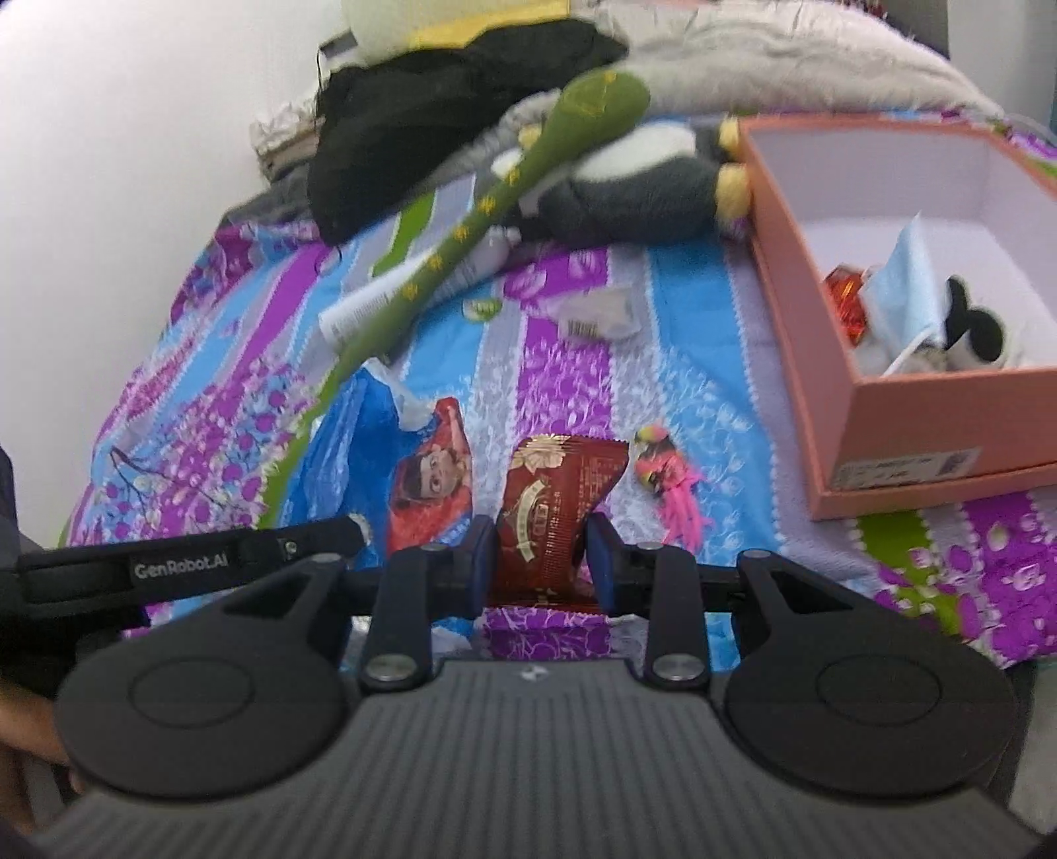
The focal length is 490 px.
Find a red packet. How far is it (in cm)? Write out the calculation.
Location: (559, 478)
Edge pixels: (540, 604), (573, 436)
Size in the image = sqrt((573 - 540)**2 + (604 - 436)**2) = 171 px
Real size ~ 5.0 cm
Distance from the camera = focal length * real size / size in the image = 490 * 5.0 / 171 = 14.3 cm
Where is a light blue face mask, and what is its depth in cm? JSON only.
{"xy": [893, 314], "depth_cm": 28.6}
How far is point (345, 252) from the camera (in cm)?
69.1
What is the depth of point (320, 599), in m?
0.071
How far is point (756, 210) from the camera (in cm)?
36.5
